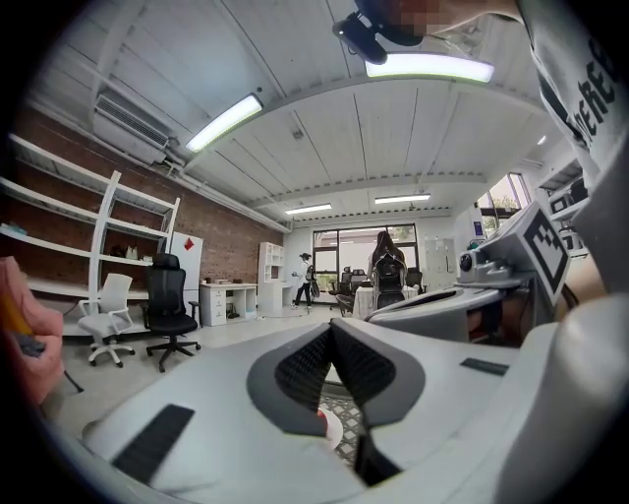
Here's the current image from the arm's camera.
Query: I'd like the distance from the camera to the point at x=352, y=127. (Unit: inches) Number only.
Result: 59.0
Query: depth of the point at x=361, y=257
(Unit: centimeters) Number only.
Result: 417.8
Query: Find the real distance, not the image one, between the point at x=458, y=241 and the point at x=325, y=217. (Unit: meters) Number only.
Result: 3.912
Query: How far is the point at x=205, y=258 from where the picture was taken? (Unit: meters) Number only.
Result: 2.370
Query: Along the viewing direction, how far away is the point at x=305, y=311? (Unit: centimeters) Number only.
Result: 329.1
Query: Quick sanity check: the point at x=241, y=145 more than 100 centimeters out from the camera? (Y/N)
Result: Y
